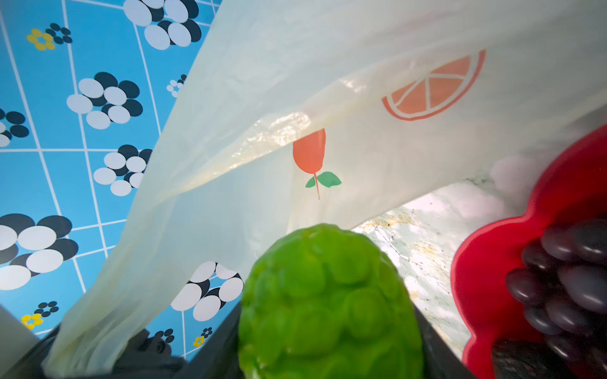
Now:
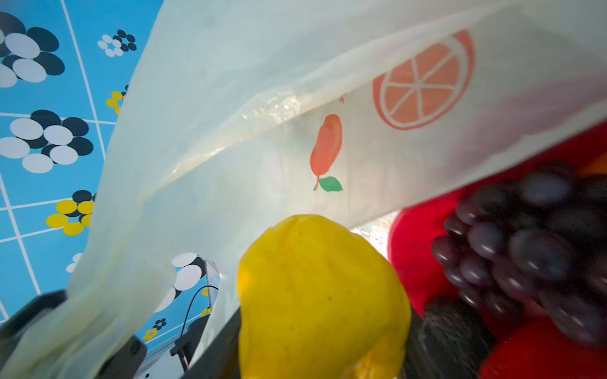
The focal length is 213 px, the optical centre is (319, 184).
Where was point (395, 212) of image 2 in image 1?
[457, 239]
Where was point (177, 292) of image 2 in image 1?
[222, 303]
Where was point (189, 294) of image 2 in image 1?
[235, 308]
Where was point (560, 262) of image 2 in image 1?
out of view
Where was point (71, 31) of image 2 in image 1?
[148, 80]
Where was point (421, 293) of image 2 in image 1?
[493, 333]
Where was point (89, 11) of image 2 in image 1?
[161, 62]
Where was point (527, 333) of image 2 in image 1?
out of view
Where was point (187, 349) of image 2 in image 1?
on the gripper
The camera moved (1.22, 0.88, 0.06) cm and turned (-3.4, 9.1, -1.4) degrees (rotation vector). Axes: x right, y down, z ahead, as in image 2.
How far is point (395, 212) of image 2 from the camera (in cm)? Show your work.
Same point in image 1: (457, 239)
Lens distortion: small
Without the rotation = (457, 239) rotated by (3.4, -9.1, 1.4) degrees = (411, 224)
Disparity in x = 411 - 395 = 16 px
Pixels from centre = 411 - 319 = 92 px
Depth = (focal length * move right - pixels from centre * move ahead) / disparity = (213 * 1.22 - 92 * 0.06) / 16 = (259.86 - 5.52) / 16 = 254.34 / 16 = 15.9 cm
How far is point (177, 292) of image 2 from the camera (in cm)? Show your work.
Same point in image 1: (222, 303)
Lens distortion: small, but non-square pixels can throw off triangulation
Depth: about 64.7 cm
